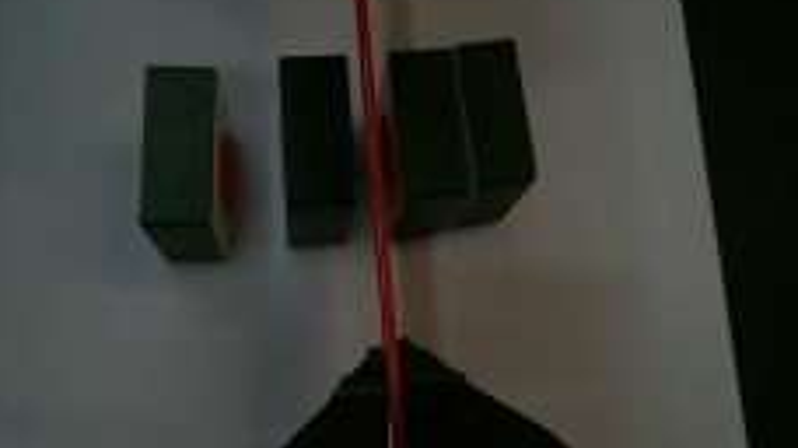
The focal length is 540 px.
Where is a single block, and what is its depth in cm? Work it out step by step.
Position in the image: (313, 145)
Endpoints: (286, 153), (352, 149)
Span in pixels = sqrt((352 - 286)^2 + (153 - 149)^2) = 66 px
Actual span: about 1.7 cm
Distance from the camera = focal length * actual span / span in pixels = 540 * 1.7 / 66 = 13.9 cm
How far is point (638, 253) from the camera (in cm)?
17.7
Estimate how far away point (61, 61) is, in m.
0.169
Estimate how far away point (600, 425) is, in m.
0.168
